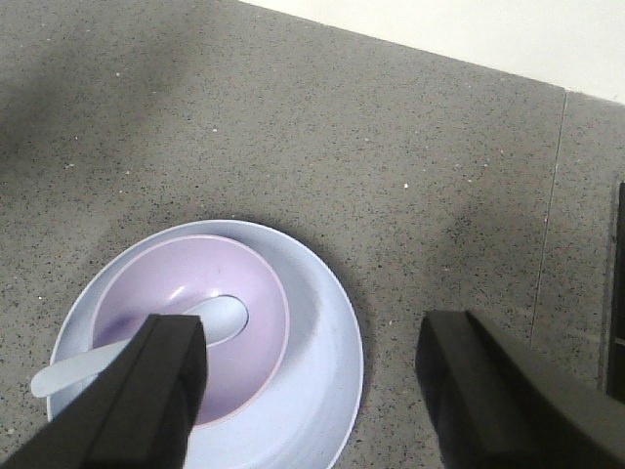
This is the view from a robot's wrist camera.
- More than 30in between the camera and the spot at pixel (237, 407)? Yes or no?
- No.
- Where along the depth axis is the spot at pixel (474, 376), counting from the camera?
- 3.7in.
- The spot at pixel (18, 251) is how far from the camera?
- 16.3in.
- Find the depth of the spot at pixel (227, 187).
- 17.8in.
- Report the depth value at the spot at pixel (270, 36).
- 21.7in.
- Tell me how far into the scene the spot at pixel (368, 398) sits, measured from the camera.
- 14.6in.
- What distance separates the spot at pixel (188, 103) from the camera?
- 19.7in.
- Estimate the real-world distance between the spot at pixel (368, 398) and the spot at pixel (227, 187).
- 8.8in.
